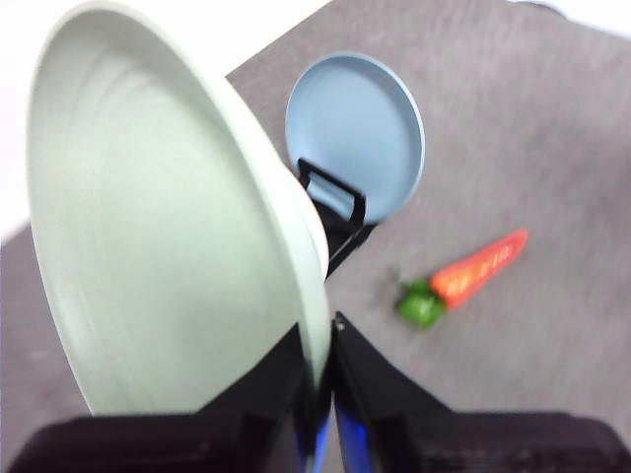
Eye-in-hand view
The blue plate is approximately 7.4 inches in width.
